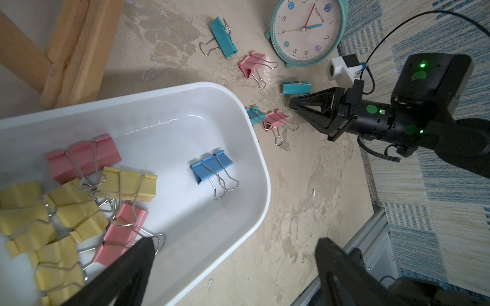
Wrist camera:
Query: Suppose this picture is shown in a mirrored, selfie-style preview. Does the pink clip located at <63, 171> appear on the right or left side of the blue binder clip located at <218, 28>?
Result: right
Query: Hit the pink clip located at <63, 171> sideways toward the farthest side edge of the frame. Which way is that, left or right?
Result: right
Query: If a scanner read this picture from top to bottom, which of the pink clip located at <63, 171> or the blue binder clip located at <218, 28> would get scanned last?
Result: the pink clip
